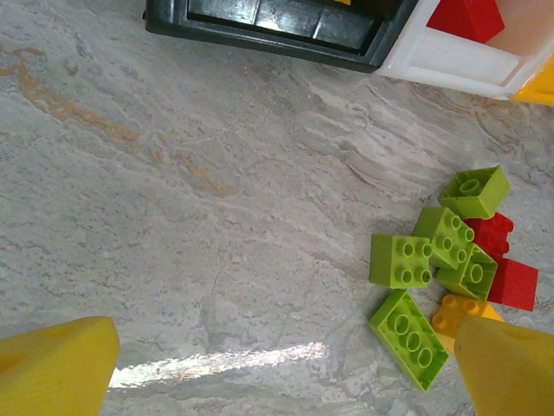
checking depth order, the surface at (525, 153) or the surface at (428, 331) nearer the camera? The surface at (428, 331)
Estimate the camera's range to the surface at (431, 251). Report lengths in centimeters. 20.9 centimetres
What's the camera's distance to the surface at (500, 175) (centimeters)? 23.0 centimetres
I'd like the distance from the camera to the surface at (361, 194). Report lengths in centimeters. 21.6 centimetres
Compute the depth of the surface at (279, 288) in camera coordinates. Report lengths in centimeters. 19.0 centimetres
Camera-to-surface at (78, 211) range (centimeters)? 14.8 centimetres
